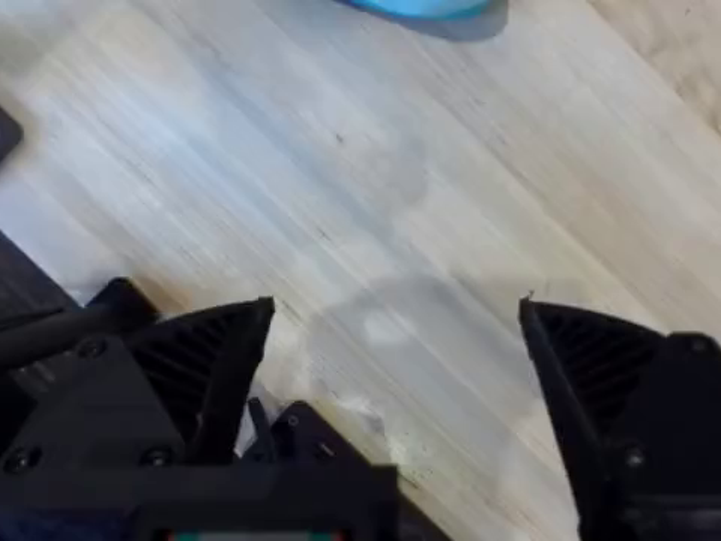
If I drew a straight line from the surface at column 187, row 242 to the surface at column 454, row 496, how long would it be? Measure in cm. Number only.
29.6

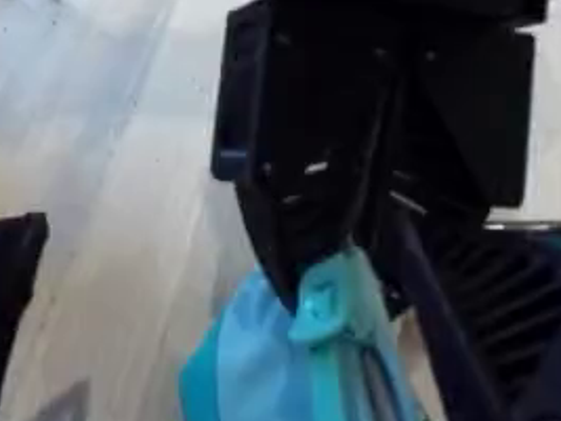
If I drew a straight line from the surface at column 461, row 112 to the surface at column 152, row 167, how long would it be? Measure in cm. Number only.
16.5

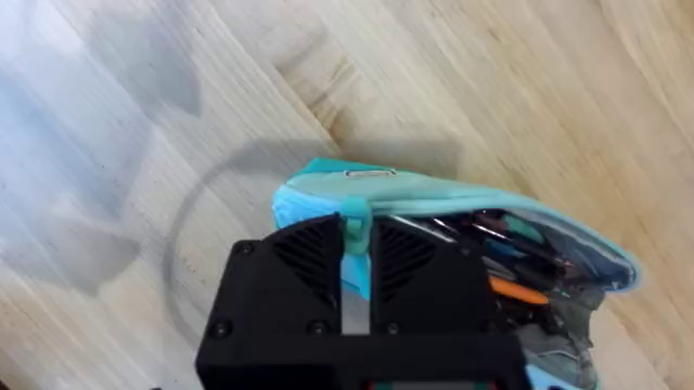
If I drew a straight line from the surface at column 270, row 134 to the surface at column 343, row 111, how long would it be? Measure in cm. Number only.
5.6

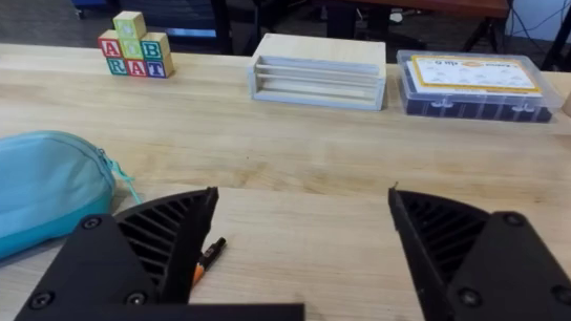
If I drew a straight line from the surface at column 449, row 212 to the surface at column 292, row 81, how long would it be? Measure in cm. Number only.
41.8

